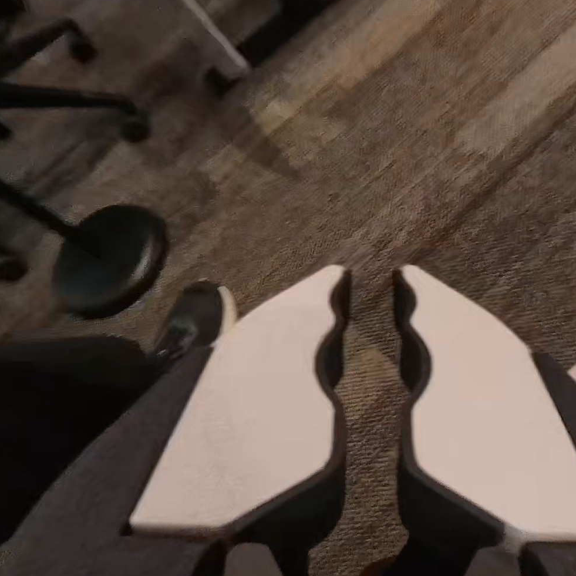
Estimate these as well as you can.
<question>Depth difference? the surface at [225, 26] vs. the surface at [295, 543].</question>
<answer>1.141 m.</answer>
<question>The surface at [431, 34] and the surface at [352, 259]: which is further from the camera?</question>
<answer>The surface at [431, 34].</answer>
<question>quick q: the surface at [490, 167] farther from cam than the surface at [218, 489]?</question>
<answer>Yes.</answer>
<question>How far back from the lens is the surface at [450, 273]?</question>
<answer>0.713 m.</answer>
